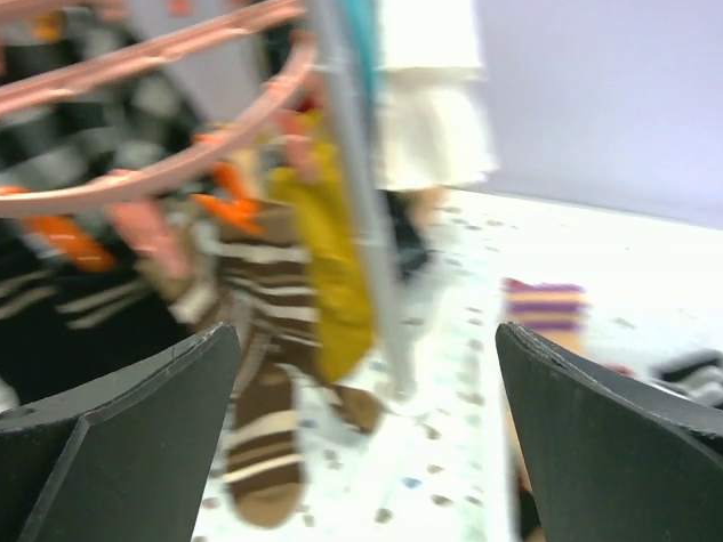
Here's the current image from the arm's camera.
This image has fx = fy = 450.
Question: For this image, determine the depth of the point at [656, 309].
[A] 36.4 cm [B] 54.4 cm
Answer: [B] 54.4 cm

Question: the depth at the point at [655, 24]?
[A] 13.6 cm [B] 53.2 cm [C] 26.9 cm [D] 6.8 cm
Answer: [B] 53.2 cm

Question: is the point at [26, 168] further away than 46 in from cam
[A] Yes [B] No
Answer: [B] No

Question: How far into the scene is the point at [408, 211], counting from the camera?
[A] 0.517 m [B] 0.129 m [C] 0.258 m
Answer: [A] 0.517 m

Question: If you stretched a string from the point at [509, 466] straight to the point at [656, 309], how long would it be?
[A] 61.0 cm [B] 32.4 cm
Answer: [B] 32.4 cm

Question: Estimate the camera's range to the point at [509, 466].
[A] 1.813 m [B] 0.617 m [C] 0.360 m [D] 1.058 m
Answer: [C] 0.360 m

